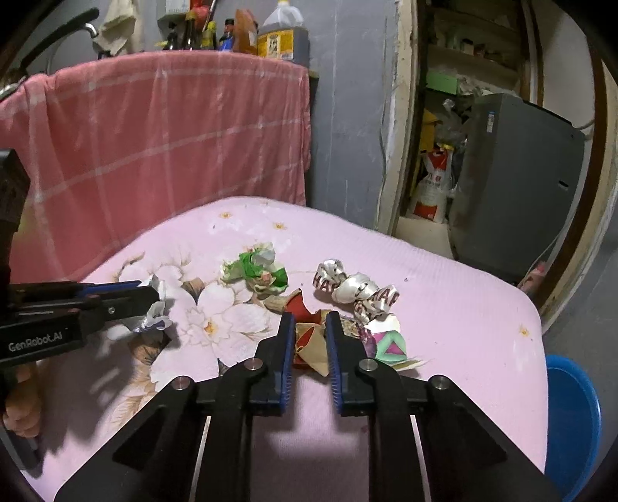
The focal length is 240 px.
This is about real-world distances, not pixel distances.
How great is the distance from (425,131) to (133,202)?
1.496 meters

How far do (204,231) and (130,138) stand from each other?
162mm

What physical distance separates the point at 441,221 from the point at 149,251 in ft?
5.182

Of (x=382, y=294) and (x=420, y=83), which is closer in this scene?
(x=382, y=294)

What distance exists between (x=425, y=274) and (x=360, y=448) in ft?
0.550

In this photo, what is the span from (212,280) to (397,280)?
0.532 feet

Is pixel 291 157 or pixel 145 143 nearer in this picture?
pixel 145 143

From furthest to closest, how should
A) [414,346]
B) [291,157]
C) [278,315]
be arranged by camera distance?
[291,157]
[278,315]
[414,346]

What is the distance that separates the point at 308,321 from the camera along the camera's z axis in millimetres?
139

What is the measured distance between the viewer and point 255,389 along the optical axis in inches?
2.67

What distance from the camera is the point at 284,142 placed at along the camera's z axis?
48.3 cm

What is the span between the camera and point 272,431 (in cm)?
9.3

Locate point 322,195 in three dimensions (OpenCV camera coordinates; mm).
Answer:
(49, -190, 712)

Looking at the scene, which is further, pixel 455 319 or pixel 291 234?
pixel 291 234

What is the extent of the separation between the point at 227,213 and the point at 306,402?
0.753 feet

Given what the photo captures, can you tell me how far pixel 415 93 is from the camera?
0.477 m

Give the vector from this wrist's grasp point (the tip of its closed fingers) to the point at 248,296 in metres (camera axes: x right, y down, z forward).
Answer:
(-0.048, -0.006, 0.054)

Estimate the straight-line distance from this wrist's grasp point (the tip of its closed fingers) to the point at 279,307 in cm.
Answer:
4.8

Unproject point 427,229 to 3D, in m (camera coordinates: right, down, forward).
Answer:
(0.735, -0.169, 1.303)

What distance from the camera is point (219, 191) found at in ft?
1.265

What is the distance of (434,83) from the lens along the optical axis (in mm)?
1070

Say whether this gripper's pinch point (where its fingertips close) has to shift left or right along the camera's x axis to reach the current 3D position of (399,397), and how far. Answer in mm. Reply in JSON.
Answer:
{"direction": "right", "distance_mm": 28}

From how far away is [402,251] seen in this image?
0.242 m

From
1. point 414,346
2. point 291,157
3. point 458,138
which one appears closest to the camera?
point 414,346

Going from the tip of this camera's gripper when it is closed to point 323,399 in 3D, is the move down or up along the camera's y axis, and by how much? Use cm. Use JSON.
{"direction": "down", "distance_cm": 4.1}

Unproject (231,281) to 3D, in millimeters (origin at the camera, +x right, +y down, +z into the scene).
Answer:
(-64, 20, 195)

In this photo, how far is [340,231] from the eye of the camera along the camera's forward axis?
267 millimetres
